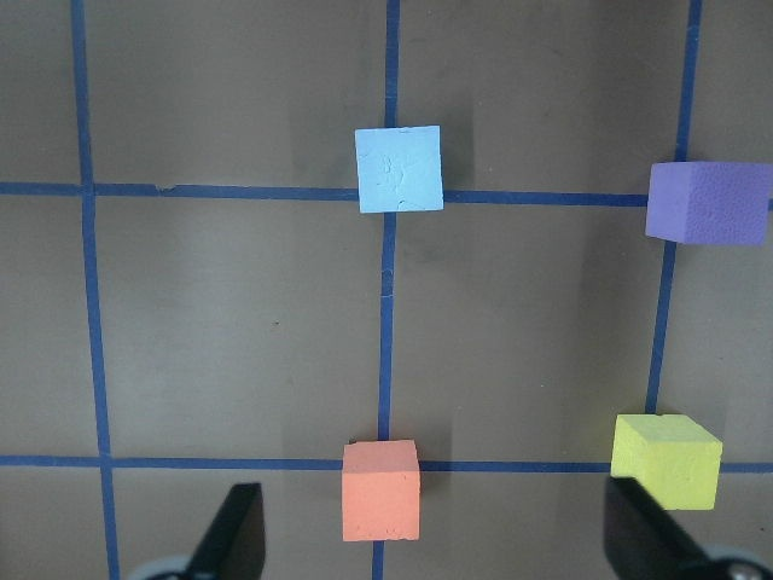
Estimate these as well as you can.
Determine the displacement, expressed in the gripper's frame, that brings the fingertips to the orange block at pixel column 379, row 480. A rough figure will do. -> left by 2 cm; down by 12 cm; forward by 27 cm
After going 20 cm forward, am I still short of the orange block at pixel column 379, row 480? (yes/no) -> yes
